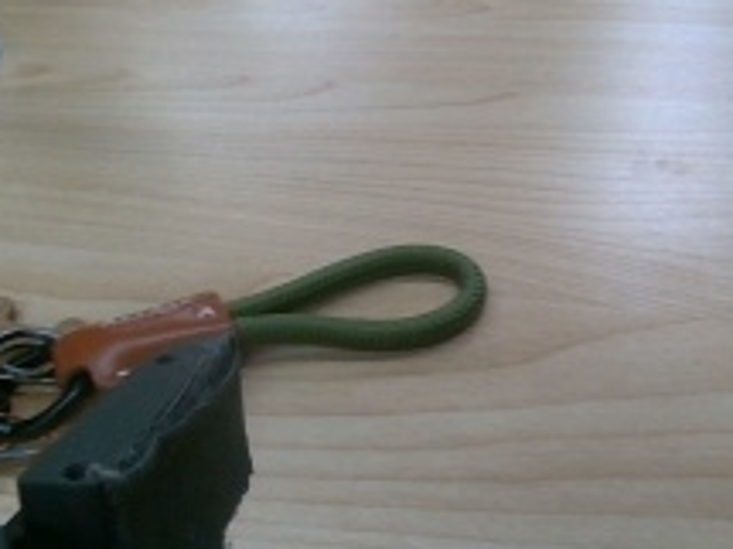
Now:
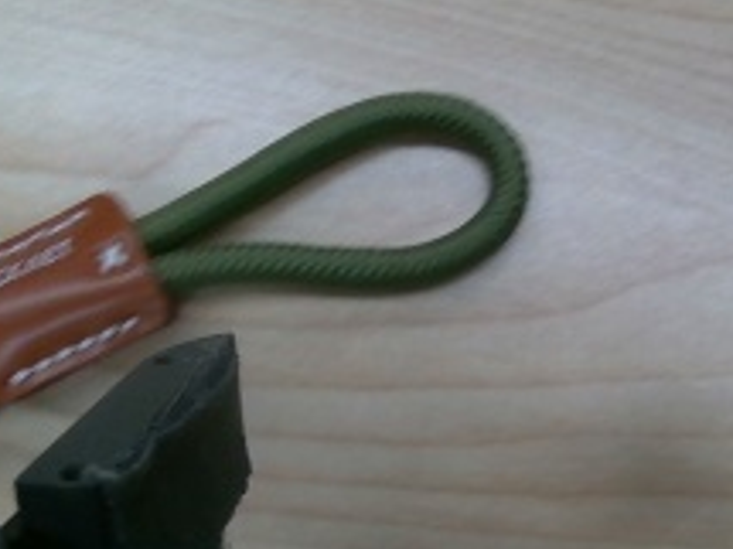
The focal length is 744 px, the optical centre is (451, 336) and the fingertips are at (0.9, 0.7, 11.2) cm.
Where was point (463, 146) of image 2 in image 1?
[442, 273]
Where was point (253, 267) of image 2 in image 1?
[299, 328]
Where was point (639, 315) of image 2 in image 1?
[569, 364]
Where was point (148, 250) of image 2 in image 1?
[230, 314]
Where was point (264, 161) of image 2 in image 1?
[315, 275]
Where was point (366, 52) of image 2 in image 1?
[385, 237]
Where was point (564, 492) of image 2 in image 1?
[521, 478]
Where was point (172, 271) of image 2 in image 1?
[243, 324]
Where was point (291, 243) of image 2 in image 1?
[326, 316]
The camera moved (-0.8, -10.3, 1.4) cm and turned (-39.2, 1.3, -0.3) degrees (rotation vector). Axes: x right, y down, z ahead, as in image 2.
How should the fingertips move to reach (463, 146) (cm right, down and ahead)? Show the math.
In image 1: (442, 273)
Lens distortion: small
Corrected for the turn = (442, 273) rotated by (39.2, -1.3, 0.3) degrees = (420, -384)
Shift in y = -384 - 146 = -530 px
Pixels from centre = -384 - 336 = -720 px
Depth = (focal length * move down - pixels from centre * move ahead) / shift = (744 * (-10.3) - (-720) * 1.4) / (-530) = (-7663.2 - (-1008)) / (-530) = -6655.2 / (-530) = 12.6 cm
Right of the camera = (x - centre x) * depth / focal length = (463 - 451) * 12.6 / 744 = 0.2 cm
Down from the camera = (y - centre y) * depth / focal length = (146 - 336) * 12.6 / 744 = -3.2 cm
Offset = (right, down, depth) - fingertips = (0.2, -3.2, 12.6) - (0.9, 0.7, 11.2) = (-0.7, -3.9, 1.4) cm
Would closing now pinch that exact spot? no
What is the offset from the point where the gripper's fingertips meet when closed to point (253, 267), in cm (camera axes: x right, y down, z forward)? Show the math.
In image 1: (299, 328)
Lens distortion: small
Corrected for the turn = (299, 328) rotated by (39.2, -1.3, 0.3) degrees = (233, -288)
Shift in y = -288 - 267 = -555 px
Pixels from centre = -288 - 336 = -624 px
Depth = (focal length * move down - pixels from centre * move ahead) / shift = (744 * (-10.3) - (-624) * 1.4) / (-555) = (-7663.2 - (-873.6)) / (-555) = -6789.6 / (-555) = 12.2 cm
Right of the camera = (x - centre x) * depth / focal length = (253 - 451) * 12.2 / 744 = -3.2 cm
Down from the camera = (y - centre y) * depth / focal length = (267 - 336) * 12.2 / 744 = -1.1 cm
Offset = (right, down, depth) - fingertips = (-3.2, -1.1, 12.2) - (0.9, 0.7, 11.2) = (-4.1, -1.8, 1.0) cm
Would closing now pinch that exact spot? maybe
